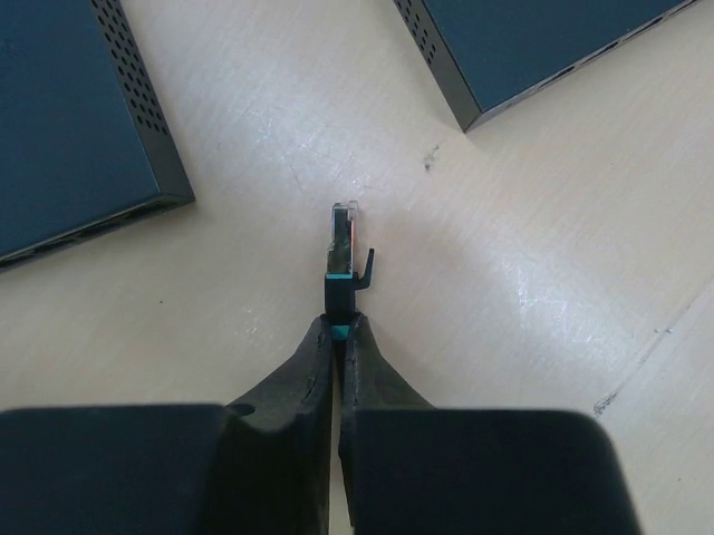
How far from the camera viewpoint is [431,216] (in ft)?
0.482

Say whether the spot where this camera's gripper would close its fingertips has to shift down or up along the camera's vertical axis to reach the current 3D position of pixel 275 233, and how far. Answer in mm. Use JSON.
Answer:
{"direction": "up", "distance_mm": 32}

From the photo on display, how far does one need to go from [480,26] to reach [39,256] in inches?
6.20

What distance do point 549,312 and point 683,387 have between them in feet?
0.174

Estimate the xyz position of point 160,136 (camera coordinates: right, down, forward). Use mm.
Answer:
(-62, -42, 137)

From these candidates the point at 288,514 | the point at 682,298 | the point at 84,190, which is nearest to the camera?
the point at 288,514

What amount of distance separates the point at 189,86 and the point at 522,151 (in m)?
0.113

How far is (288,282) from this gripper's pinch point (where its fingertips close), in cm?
2.4

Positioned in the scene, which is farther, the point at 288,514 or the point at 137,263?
the point at 137,263

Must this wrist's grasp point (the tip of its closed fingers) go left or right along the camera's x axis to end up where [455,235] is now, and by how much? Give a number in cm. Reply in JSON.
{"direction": "right", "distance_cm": 3.7}

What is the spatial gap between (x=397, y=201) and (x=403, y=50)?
0.049 m

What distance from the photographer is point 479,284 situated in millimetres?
148

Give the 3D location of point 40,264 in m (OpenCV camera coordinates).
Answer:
(-0.113, -0.002, 0.154)

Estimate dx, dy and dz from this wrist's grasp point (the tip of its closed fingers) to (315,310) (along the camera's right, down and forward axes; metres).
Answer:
(-0.010, -0.006, 0.002)

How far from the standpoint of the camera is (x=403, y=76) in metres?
0.143

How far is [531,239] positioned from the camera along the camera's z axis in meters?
0.146

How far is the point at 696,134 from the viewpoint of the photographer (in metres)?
0.141

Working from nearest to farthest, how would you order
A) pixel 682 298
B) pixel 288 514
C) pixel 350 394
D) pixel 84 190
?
pixel 288 514, pixel 350 394, pixel 84 190, pixel 682 298

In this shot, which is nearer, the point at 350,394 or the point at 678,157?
the point at 350,394

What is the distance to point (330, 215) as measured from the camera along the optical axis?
0.148 metres

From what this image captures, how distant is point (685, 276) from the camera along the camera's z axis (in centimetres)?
14.5

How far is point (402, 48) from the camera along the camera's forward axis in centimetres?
14.2

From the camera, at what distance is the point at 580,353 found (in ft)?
0.489

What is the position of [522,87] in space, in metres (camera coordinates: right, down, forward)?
(0.044, -0.050, 0.118)

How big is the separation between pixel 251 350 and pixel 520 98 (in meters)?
0.120

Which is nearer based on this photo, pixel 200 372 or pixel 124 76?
pixel 124 76
